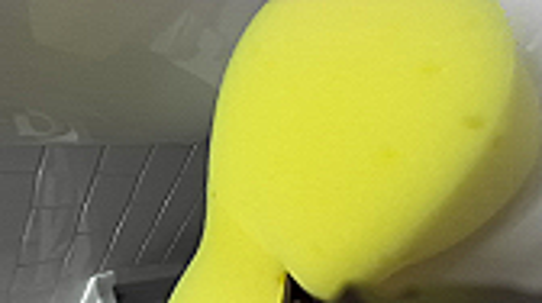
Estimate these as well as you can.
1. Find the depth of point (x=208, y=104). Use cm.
Maybe 29.0 cm.
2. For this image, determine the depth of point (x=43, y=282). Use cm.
I'd estimate 61.9 cm.
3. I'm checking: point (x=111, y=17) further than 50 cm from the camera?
No.
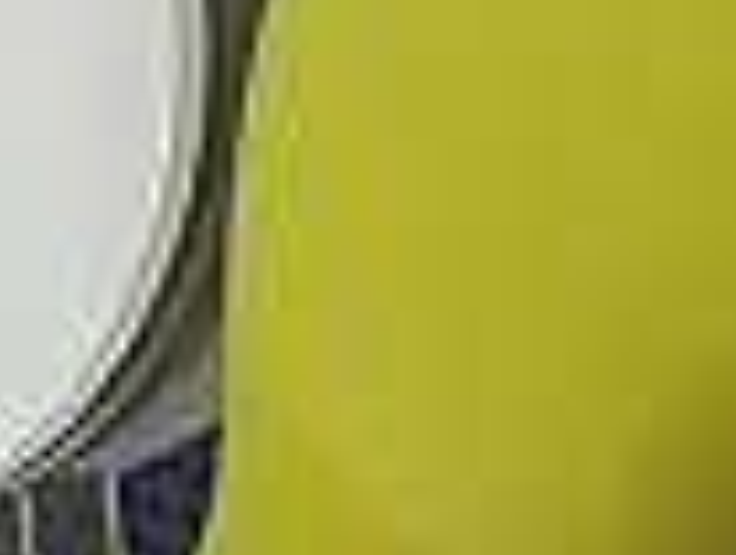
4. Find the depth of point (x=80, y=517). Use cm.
Maybe 112.7 cm.
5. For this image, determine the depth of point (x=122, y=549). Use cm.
I'd estimate 115.3 cm.
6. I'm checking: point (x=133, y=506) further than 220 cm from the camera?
No.
